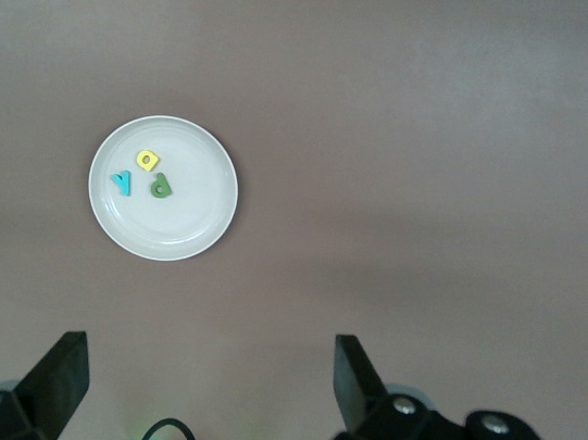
Give your best guess for how wide the beige plate is. 0.200 metres.
How far into the scene is the beige plate, counting from the camera? 0.590 metres.
